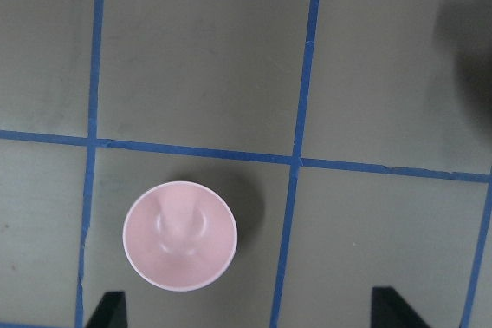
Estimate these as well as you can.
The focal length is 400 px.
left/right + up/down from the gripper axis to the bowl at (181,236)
2.2 inches left, 2.8 inches down

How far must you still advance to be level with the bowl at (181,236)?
around 12.1 inches

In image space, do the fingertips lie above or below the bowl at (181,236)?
below

